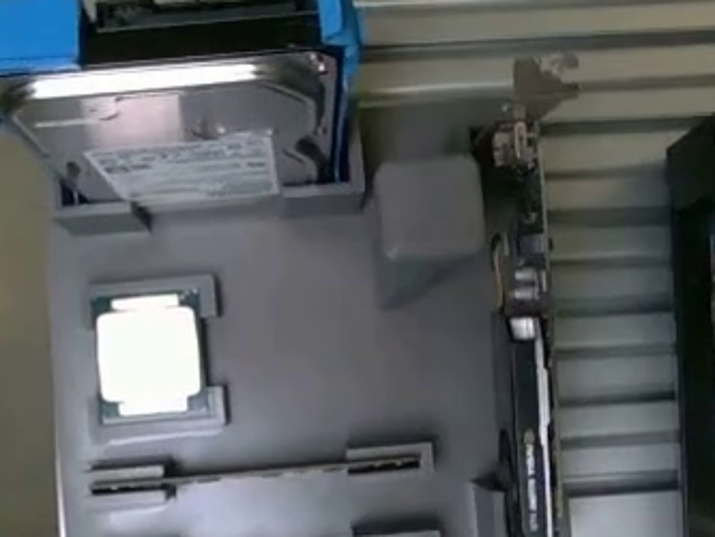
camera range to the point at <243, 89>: 24.3 cm
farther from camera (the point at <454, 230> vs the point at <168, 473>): the point at <168, 473>
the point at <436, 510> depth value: 36.0 cm
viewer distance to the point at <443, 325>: 37.3 cm
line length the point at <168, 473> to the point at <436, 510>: 11.7 cm
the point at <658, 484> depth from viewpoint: 37.3 cm
